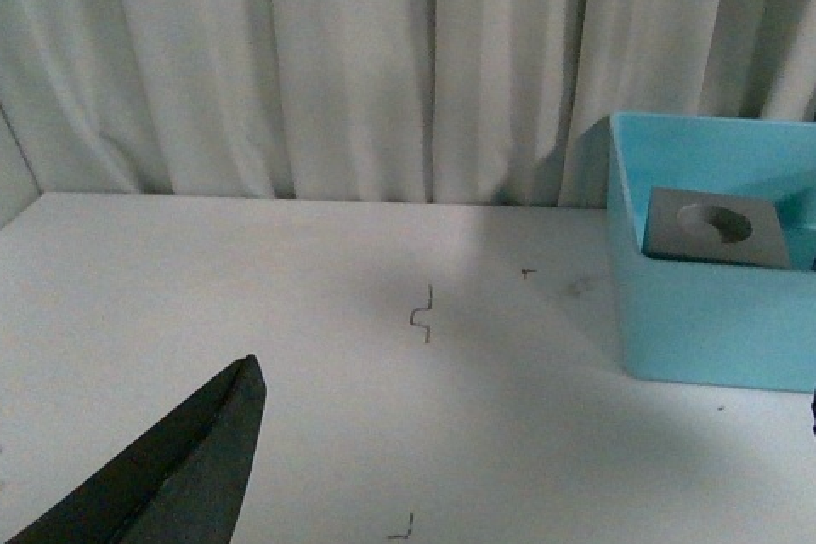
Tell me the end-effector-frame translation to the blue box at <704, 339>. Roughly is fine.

15 cm to the right / 22 cm down / 26 cm forward.

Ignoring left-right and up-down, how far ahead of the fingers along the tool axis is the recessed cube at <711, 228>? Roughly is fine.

34 cm.

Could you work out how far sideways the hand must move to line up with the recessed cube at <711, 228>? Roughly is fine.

17 cm to the right.

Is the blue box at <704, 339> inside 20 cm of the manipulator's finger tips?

No.

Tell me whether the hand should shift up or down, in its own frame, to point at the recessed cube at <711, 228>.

Down.

